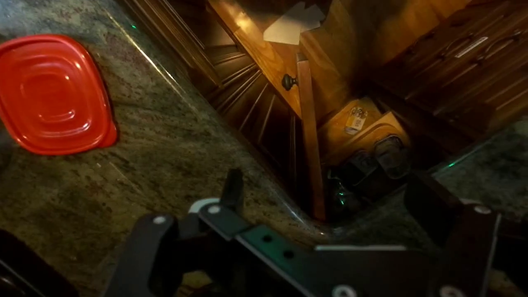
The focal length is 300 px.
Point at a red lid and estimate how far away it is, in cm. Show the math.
Location: (53, 95)
Edges: (41, 34), (66, 154)
Span in the image = sqrt((66 - 41)**2 + (154 - 34)**2) = 123 px
True span ~ 15.6 cm
Depth = focal length * true span / span in the image = 300 * 15.6 / 123 = 38.0 cm
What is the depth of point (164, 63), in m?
0.39
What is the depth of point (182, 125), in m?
0.41
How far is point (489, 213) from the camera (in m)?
0.11
